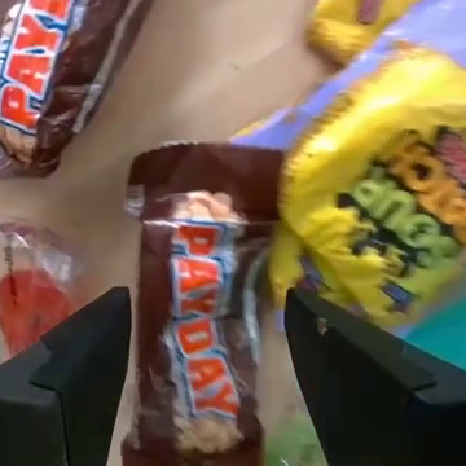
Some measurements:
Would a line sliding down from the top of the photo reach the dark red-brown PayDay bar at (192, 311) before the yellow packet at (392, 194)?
No.
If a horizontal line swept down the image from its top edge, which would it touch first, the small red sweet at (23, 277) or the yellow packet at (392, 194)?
The yellow packet.
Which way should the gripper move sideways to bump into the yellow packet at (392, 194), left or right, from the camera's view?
Right.
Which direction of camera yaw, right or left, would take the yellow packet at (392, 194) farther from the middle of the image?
Left.
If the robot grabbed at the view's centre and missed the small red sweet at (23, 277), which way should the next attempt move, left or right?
Left.
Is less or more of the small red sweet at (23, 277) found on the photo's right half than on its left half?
Less.
